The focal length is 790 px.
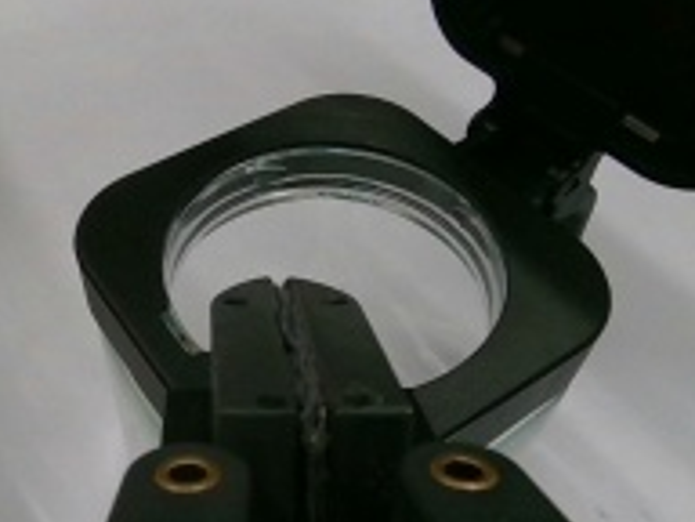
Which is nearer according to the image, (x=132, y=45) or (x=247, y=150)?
(x=247, y=150)

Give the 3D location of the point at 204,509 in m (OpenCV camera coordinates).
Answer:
(-0.012, 0.021, 0.064)

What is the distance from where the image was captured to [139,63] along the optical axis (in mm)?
303

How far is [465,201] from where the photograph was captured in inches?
5.68

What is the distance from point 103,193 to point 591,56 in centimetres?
8.8

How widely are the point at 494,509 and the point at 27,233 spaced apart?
0.684 ft

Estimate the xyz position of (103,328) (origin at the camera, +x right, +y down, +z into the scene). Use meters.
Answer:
(-0.040, 0.011, 0.124)

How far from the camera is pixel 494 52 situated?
160mm

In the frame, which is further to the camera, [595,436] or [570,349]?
[595,436]

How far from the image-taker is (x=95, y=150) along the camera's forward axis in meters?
0.27

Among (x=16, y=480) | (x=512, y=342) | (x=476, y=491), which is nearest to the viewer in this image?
(x=476, y=491)

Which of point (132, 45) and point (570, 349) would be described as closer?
point (570, 349)

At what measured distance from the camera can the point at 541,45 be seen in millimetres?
153

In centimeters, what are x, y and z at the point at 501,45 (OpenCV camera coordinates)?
(2.8, -4.1, 15.9)

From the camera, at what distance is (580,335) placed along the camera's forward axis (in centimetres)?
12.4

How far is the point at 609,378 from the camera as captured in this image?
0.737ft

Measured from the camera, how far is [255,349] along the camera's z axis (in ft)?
0.29

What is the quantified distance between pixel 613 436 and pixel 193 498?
169 mm

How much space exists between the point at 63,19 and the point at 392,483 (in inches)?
11.84

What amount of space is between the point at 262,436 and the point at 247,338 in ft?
0.06

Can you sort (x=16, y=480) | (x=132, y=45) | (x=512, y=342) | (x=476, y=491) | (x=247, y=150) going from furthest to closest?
1. (x=132, y=45)
2. (x=16, y=480)
3. (x=247, y=150)
4. (x=512, y=342)
5. (x=476, y=491)

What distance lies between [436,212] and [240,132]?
39 mm

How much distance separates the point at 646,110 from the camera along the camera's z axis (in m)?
0.14
